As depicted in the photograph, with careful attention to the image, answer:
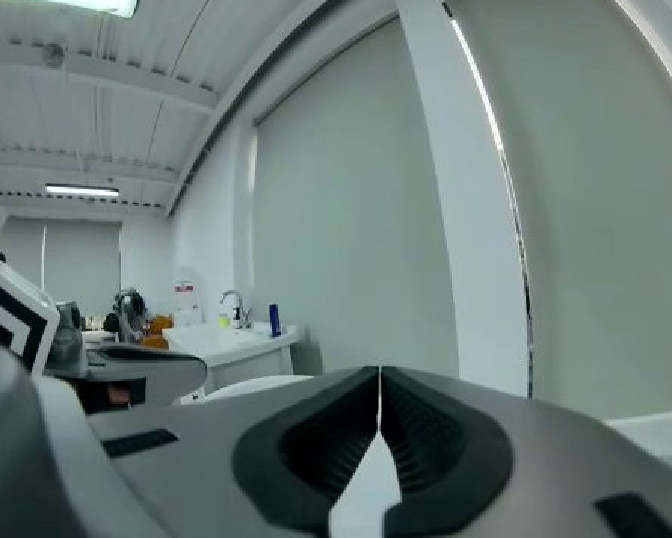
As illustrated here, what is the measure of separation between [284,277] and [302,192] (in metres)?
0.557

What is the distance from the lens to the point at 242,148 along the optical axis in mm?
1862

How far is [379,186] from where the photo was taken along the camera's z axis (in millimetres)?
976

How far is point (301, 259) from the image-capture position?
4.546 ft

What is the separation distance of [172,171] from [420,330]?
4.258 m

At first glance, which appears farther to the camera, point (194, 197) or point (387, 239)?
point (194, 197)

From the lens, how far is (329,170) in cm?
121.1

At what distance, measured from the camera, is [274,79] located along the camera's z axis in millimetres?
1458

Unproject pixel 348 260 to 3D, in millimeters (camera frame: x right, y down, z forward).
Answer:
(58, -40, 1118)

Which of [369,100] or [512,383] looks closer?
[512,383]

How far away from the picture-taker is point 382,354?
38.72 inches

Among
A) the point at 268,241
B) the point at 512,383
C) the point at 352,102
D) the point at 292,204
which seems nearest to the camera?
the point at 512,383

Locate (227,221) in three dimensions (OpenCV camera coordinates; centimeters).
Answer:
(-92.5, -38.8, 186.7)

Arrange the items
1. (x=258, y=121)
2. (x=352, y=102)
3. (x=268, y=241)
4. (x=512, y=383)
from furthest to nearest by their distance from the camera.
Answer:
(x=258, y=121), (x=268, y=241), (x=352, y=102), (x=512, y=383)

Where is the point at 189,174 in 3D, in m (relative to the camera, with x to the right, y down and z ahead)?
(-2.294, -1.396, 3.155)

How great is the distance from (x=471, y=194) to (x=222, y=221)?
1983mm

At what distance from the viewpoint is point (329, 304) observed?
3.993ft

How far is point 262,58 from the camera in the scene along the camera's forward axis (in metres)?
1.347

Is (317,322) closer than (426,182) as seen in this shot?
No

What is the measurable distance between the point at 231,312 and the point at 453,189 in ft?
5.873

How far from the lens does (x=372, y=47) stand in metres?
0.994

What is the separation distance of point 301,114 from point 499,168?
4.668ft

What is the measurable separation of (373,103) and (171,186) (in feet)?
13.790
